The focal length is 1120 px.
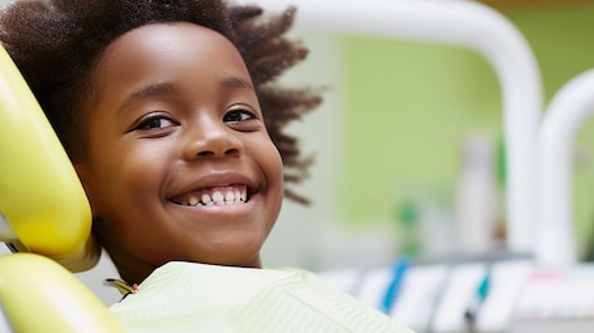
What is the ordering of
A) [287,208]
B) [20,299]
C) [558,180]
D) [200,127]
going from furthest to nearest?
[287,208] → [558,180] → [200,127] → [20,299]

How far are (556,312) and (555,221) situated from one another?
280 mm

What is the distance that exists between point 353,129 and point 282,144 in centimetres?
199

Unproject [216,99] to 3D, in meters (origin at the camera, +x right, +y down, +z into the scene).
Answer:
(-0.06, -0.05, 0.82)

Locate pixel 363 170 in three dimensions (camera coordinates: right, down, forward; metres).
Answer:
(0.18, 0.01, 3.02)

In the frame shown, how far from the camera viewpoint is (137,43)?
32.5 inches

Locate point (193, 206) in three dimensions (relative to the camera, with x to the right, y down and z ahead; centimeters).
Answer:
(-7, 3, 80)

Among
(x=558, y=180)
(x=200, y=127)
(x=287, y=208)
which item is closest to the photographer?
(x=200, y=127)

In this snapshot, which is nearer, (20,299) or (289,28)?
(20,299)

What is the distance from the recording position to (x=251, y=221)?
816 millimetres

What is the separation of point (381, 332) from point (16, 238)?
24 centimetres

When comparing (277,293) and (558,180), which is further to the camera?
(558,180)

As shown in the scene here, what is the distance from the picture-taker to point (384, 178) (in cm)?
299

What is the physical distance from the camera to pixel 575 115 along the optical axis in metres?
1.57

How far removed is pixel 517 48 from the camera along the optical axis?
163 cm

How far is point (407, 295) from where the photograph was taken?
1468mm

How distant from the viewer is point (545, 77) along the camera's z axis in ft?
9.18

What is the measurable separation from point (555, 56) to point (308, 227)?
0.75 meters

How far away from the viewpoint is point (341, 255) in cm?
269

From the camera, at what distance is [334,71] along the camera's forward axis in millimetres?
3039

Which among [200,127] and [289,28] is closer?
[200,127]

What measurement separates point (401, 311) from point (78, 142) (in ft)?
2.26

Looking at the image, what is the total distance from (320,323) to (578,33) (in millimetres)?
2238
